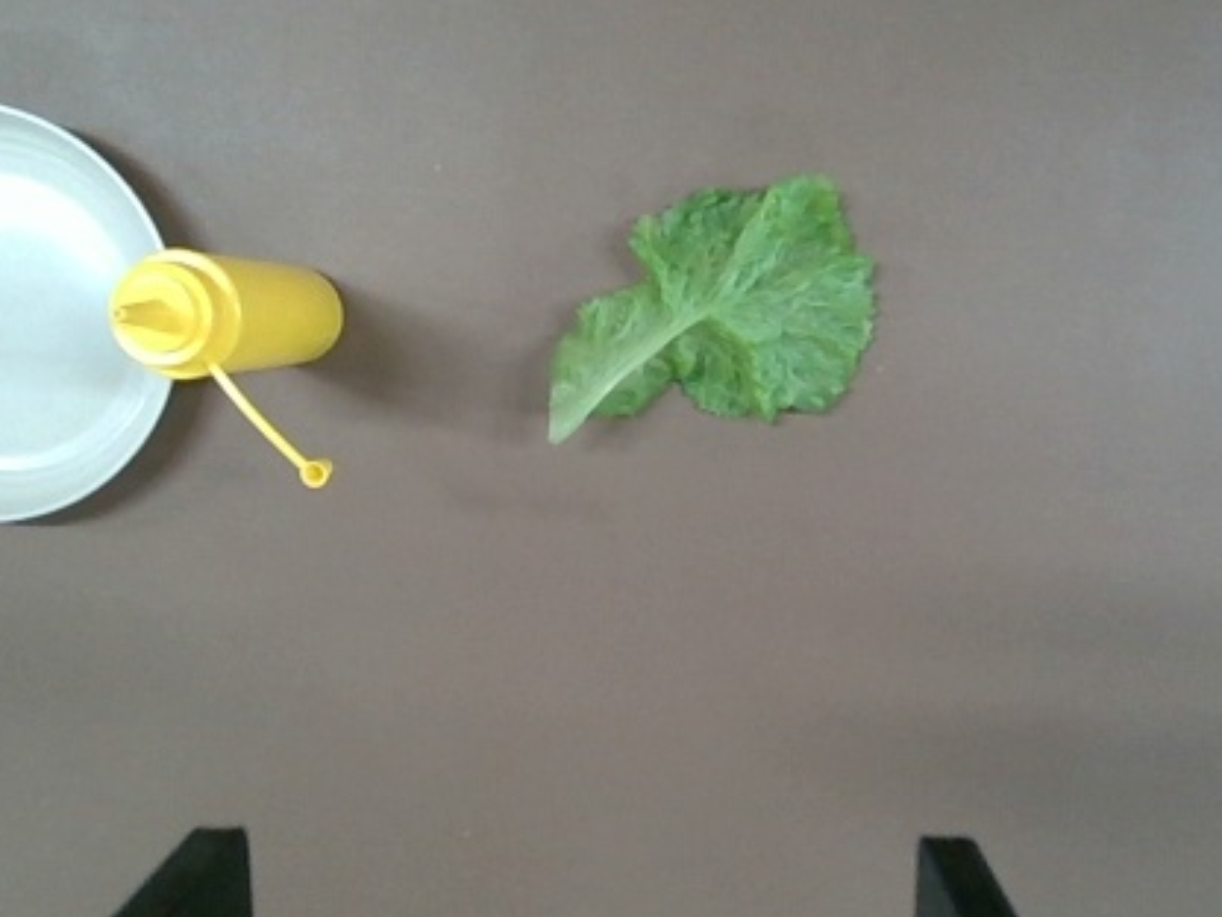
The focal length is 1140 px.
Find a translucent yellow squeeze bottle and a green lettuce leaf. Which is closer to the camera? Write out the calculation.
Translucent yellow squeeze bottle: at (195, 313), depth ~ 40.3 cm
Green lettuce leaf: at (756, 304), depth ~ 53.4 cm
Depths: 40.3 < 53.4
Closer: translucent yellow squeeze bottle
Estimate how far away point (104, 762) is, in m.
0.586
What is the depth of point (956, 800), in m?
0.584
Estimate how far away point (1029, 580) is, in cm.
56.9
